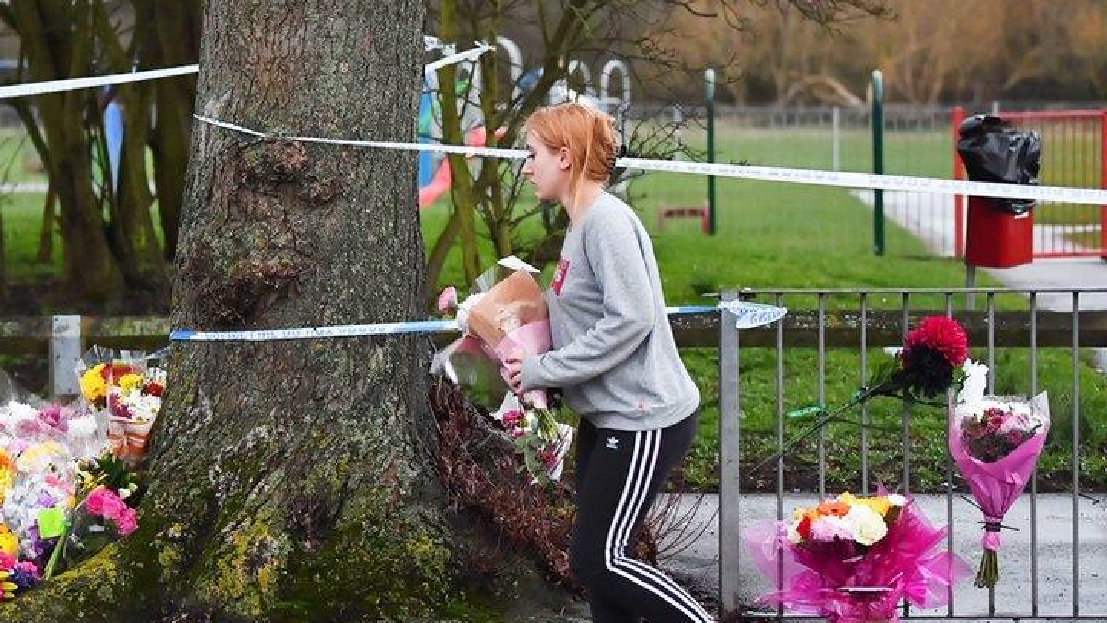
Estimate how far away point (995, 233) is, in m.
7.035
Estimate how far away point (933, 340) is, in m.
5.863
